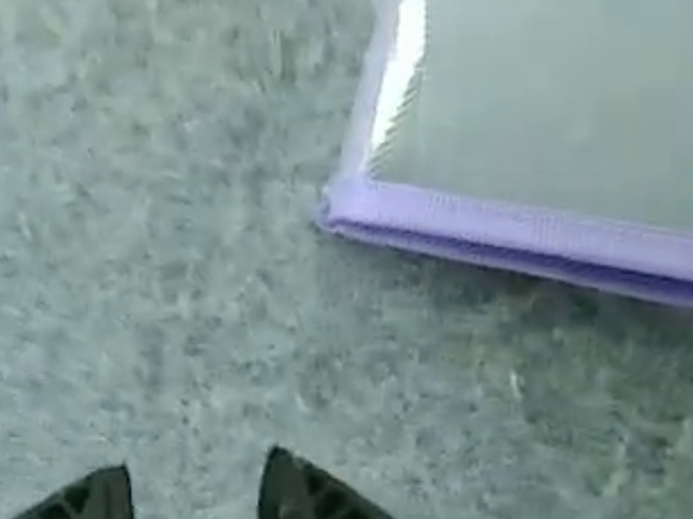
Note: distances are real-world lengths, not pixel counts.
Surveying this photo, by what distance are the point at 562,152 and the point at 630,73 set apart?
0.022m

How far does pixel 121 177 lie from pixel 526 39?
3.75 inches

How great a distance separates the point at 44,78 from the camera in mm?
235

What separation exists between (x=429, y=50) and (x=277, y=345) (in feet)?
0.243

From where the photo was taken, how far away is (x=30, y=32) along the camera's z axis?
0.235 metres

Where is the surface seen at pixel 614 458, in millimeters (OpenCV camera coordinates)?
(59, 45, 242)

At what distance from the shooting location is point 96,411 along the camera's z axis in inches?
9.24

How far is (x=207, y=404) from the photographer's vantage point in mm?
236

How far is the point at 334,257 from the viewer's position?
0.240 metres

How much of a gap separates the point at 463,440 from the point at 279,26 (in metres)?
0.104

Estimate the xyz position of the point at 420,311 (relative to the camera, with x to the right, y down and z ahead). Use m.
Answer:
(0.017, 0.012, 0.240)

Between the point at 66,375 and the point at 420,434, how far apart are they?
8.3 cm

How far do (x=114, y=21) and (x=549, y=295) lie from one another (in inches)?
4.62

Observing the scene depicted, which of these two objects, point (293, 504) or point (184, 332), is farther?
point (184, 332)

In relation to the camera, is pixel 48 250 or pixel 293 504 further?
pixel 48 250

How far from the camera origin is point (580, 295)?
0.243 m

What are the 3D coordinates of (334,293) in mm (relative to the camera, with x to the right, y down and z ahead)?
(-3, 8, 240)

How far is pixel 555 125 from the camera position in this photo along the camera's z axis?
23.8cm

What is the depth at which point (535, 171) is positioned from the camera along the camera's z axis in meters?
0.237

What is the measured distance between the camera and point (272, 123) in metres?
0.240

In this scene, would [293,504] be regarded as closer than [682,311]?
Yes
